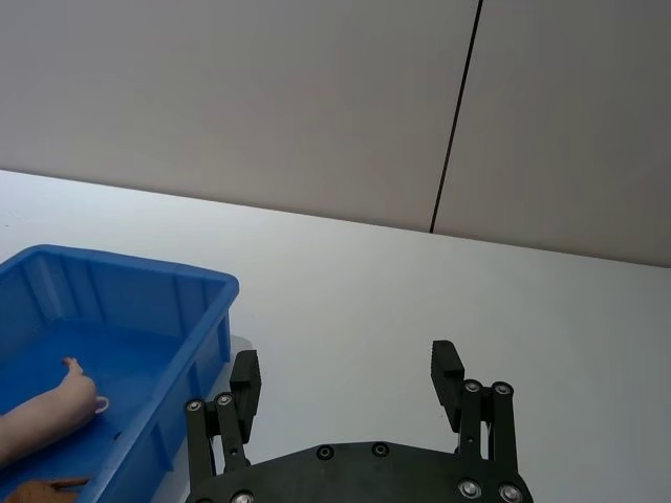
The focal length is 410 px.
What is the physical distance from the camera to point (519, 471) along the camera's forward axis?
272 millimetres

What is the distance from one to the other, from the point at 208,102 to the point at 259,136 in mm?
75

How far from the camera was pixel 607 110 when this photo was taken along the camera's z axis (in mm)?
436

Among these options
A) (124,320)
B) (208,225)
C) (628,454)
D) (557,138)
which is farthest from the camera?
(208,225)

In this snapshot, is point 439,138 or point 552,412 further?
point 439,138

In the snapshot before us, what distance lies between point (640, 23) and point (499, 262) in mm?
269

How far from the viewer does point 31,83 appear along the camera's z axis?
53.6cm

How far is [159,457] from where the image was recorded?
23.9 centimetres

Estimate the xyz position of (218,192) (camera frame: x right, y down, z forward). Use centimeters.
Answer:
(-16.2, -8.4, 57.9)

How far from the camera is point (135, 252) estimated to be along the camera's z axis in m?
0.459

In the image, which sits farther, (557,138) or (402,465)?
(557,138)

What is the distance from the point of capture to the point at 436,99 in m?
0.465

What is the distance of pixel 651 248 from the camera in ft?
1.648

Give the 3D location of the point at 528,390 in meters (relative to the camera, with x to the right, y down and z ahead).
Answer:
(0.158, 0.112, 0.333)

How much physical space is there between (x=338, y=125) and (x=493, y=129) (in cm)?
18.1

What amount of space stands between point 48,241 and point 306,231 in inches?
11.61

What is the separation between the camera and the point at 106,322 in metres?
0.353

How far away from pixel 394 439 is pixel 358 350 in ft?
0.285

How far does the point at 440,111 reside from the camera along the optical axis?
18.54 inches

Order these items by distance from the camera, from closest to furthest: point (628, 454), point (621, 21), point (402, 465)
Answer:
1. point (402, 465)
2. point (628, 454)
3. point (621, 21)

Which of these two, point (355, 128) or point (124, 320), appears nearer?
point (124, 320)

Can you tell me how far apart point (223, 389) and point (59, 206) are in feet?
1.261

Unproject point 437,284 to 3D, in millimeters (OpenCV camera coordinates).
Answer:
(112, 35, 448)
